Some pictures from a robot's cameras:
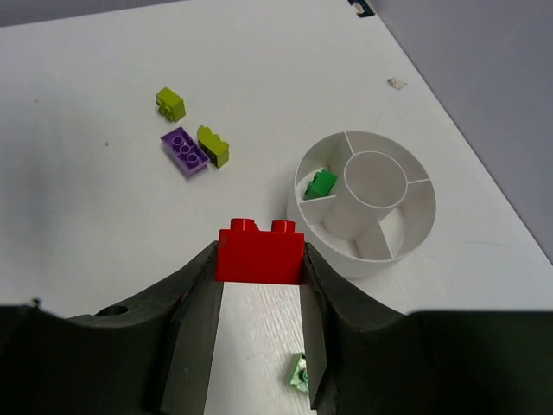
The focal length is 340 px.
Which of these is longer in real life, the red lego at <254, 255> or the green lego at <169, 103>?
green lego
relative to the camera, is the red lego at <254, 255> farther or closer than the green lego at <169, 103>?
closer
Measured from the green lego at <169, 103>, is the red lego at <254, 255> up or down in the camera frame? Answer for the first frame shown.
down
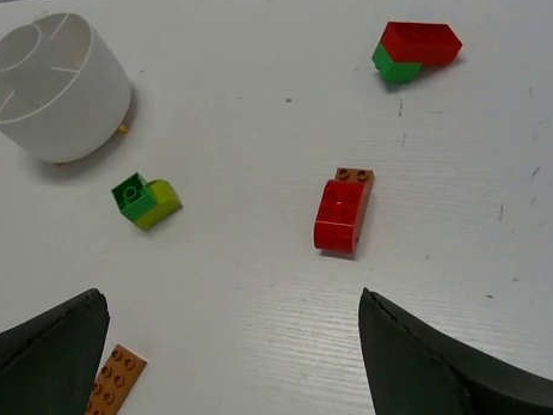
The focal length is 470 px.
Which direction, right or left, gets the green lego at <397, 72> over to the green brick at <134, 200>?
left
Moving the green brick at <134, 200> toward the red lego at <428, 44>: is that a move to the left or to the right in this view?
right
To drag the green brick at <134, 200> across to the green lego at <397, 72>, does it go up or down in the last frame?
up
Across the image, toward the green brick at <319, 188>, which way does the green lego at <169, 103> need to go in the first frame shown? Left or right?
right
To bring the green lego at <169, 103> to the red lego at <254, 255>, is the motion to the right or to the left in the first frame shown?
right
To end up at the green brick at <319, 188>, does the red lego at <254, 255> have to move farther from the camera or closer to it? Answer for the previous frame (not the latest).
farther
